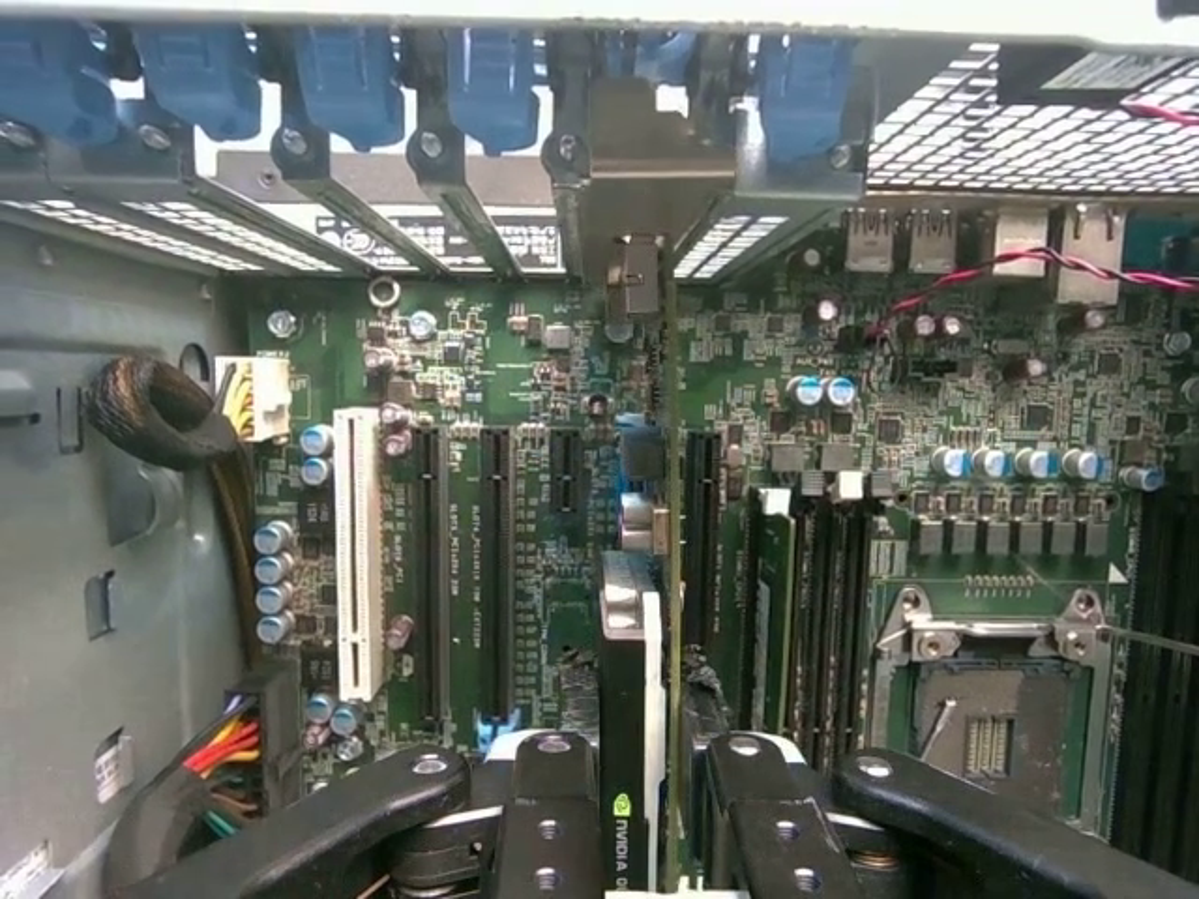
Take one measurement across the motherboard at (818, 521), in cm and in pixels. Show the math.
Physical size: about 27.2 cm
Opposite edges: (257, 488), (1134, 540)
Size in the image = sqrt((1134 - 257)^2 + (540 - 488)^2) = 879 px
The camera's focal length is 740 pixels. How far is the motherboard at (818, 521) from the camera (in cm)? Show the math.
Distance = focal length * physical size / size in the image = 740 * 27.2 / 879 = 22.9 cm
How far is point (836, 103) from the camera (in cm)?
9.8
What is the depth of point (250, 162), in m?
0.116
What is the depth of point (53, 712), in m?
0.151
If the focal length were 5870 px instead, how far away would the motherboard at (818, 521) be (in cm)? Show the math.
Distance = focal length * physical size / size in the image = 5870 * 27.2 / 879 = 181.6 cm
